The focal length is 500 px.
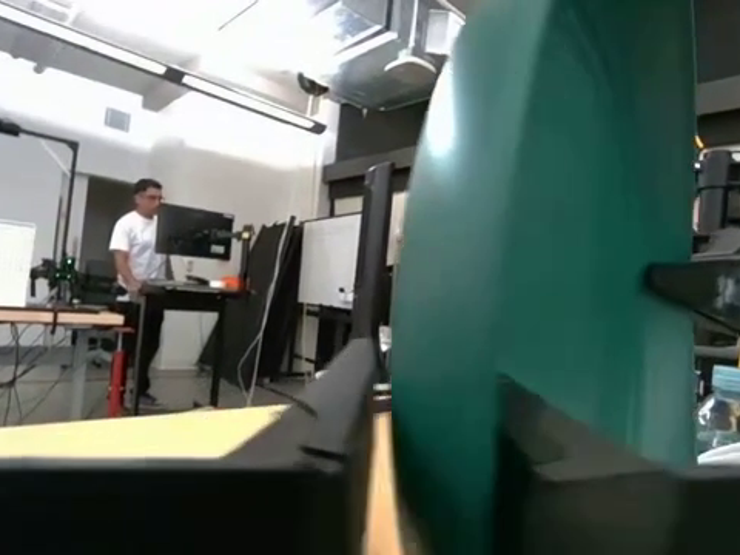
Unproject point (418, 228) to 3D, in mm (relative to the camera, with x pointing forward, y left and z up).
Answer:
(84, -8, 8)

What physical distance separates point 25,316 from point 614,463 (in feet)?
9.14

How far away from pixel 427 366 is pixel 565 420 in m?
0.02

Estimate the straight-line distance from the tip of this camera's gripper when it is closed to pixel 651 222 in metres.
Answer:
0.19

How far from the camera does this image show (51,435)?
86.2cm

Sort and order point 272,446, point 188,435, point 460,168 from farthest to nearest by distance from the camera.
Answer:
point 188,435 > point 460,168 > point 272,446

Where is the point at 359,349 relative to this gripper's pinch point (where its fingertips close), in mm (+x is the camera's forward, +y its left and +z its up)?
(-9, 7, 6)

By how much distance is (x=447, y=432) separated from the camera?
7.5cm

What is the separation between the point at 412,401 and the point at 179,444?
96.5 cm

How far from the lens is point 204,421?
1.10 m

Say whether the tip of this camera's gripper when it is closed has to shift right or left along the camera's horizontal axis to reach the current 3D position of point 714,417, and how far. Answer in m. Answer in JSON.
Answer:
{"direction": "right", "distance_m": 0.309}

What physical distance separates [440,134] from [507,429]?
0.05 meters

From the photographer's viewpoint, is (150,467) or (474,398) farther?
(474,398)

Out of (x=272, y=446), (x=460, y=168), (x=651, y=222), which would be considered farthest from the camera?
(x=651, y=222)

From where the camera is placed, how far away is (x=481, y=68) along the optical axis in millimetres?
86

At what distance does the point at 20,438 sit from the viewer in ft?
2.73

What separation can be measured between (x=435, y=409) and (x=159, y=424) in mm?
1090

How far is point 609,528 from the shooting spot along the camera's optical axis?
44mm

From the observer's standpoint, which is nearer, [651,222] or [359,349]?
[359,349]

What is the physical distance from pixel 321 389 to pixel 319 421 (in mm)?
12

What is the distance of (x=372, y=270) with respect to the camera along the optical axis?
2.71 meters

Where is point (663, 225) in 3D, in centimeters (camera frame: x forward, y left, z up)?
(24.9, -14.3, 2.5)

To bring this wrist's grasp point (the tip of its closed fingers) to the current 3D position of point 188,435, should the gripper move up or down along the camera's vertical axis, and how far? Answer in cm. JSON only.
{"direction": "down", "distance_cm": 29.7}

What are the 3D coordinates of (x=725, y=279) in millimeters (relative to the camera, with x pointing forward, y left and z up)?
(258, -179, -1)

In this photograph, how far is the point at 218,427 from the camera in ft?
3.47

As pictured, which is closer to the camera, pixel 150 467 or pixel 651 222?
pixel 150 467

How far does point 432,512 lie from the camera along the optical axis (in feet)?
0.24
